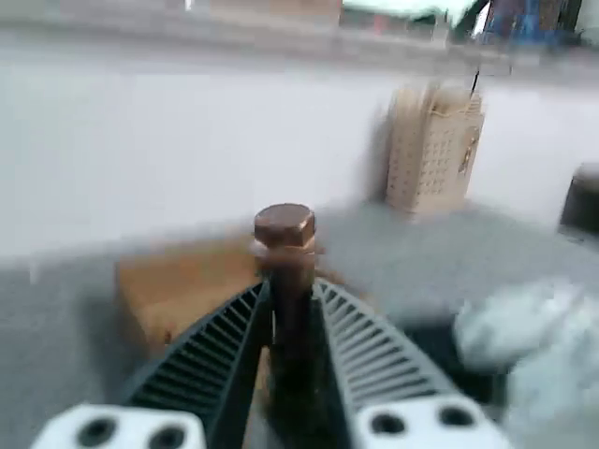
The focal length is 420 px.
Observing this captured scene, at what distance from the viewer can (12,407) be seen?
0.861ft

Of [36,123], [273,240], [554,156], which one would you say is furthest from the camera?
[554,156]

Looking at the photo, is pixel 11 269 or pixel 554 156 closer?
pixel 11 269

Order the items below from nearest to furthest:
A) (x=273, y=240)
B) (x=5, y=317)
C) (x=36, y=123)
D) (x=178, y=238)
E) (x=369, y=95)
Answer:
1. (x=273, y=240)
2. (x=5, y=317)
3. (x=36, y=123)
4. (x=178, y=238)
5. (x=369, y=95)

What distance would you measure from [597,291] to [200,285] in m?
0.445

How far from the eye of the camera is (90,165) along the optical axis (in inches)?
17.04

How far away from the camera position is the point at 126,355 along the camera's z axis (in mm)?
316

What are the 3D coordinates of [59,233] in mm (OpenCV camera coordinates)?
(-249, 9, 440)

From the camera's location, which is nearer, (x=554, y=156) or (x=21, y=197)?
(x=21, y=197)

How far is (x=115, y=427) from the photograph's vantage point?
7.4 cm

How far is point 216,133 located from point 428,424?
0.460m

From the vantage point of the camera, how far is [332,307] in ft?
0.368

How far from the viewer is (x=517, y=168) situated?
2.806 ft

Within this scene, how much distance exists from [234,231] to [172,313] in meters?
0.206

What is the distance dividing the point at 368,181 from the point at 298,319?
560 millimetres

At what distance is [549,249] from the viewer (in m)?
0.597

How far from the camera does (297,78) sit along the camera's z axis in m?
0.526

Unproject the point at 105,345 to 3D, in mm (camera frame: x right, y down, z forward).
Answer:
(-149, 93, 325)

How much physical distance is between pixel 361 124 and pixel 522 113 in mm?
382

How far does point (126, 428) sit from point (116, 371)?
25.7 centimetres

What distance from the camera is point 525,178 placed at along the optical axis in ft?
2.902

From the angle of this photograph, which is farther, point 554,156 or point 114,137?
point 554,156

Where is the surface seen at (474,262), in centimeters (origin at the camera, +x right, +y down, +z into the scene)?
(21.9, 4.7, 53.2)
